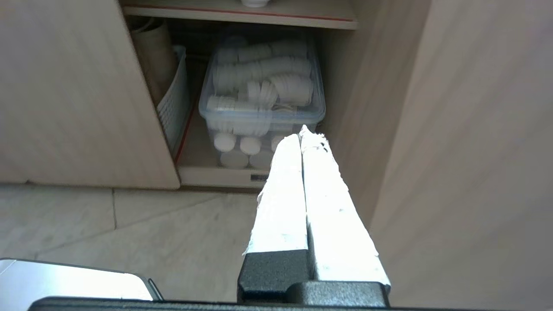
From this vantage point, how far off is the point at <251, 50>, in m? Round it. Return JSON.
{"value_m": 0.83}
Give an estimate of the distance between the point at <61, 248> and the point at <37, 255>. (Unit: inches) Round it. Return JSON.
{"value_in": 2}
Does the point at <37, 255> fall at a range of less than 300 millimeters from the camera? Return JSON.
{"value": false}
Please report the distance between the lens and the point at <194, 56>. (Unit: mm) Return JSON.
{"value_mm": 1038}
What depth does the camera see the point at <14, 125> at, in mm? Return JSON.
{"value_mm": 598}
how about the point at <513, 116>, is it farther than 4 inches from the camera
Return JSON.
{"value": true}
